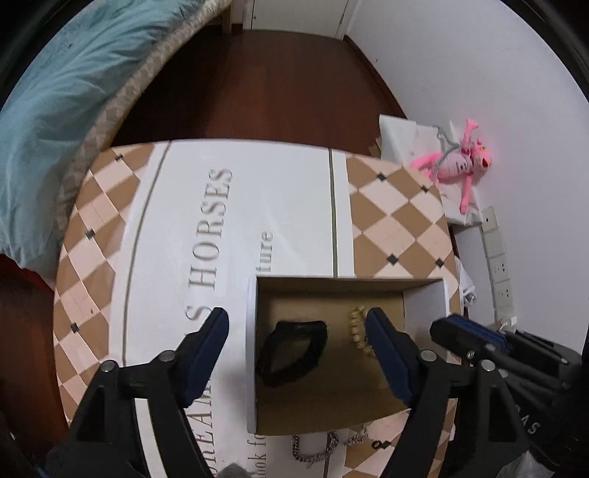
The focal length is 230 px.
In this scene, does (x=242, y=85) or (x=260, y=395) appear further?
(x=242, y=85)

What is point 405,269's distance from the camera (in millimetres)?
258

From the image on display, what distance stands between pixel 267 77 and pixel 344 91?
0.453 meters

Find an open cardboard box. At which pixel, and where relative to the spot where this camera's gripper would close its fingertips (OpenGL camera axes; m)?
[254,353], offset (-0.027, -0.036, -0.009)

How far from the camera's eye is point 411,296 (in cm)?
22.7

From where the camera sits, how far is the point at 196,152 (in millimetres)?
258

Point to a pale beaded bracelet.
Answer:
(358, 329)

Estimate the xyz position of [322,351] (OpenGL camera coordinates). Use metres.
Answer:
(0.026, -0.096, -0.197)

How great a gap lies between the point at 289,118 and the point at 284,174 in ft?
2.702

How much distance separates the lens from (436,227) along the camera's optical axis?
287 millimetres

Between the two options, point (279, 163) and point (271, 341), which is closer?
point (271, 341)

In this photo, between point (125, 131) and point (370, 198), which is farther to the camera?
point (125, 131)

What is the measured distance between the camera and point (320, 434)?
183 mm

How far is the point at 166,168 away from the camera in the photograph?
244 millimetres

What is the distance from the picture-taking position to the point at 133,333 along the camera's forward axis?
0.182m

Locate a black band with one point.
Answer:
[291,353]

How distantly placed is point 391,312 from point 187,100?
122.0 cm

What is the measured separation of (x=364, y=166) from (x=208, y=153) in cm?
21.4

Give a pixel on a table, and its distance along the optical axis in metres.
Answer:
(280,206), 0.254 metres

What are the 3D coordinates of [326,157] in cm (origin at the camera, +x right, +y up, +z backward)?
(4.3, 12.5, -28.8)

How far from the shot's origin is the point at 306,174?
274 millimetres
